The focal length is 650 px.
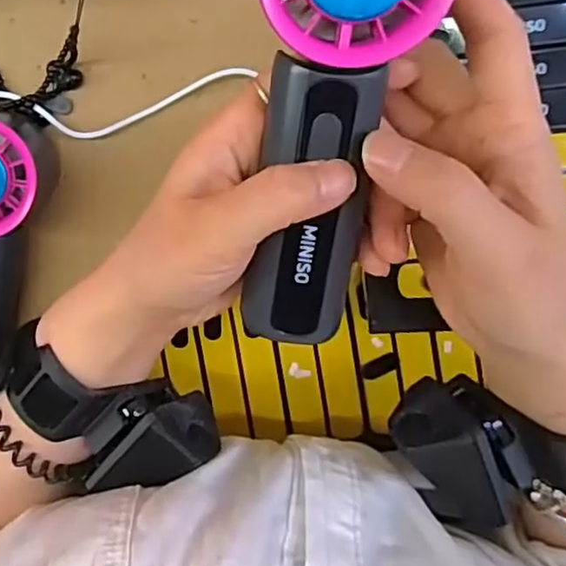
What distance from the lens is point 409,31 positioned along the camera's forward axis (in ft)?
0.66

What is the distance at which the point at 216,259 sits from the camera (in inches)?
8.90

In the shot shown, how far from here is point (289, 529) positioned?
26.5 centimetres

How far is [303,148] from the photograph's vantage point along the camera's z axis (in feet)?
0.69

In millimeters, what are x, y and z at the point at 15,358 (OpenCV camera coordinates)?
(-115, 32, 265)

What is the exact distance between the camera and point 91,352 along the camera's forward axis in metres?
0.26

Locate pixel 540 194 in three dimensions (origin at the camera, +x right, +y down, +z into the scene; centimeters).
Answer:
(7.7, -3.0, 22.6)

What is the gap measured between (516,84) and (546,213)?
0.04 metres

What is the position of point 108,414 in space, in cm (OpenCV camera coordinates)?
(-7.8, 5.7, 28.3)

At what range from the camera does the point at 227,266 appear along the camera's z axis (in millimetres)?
230

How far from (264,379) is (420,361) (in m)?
0.08

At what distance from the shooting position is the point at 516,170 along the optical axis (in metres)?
0.23

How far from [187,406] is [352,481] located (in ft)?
0.24

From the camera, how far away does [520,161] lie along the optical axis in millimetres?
226

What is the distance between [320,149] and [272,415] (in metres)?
0.18

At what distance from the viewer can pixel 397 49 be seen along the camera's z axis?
0.20 meters

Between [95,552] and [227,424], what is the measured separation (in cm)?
13.4
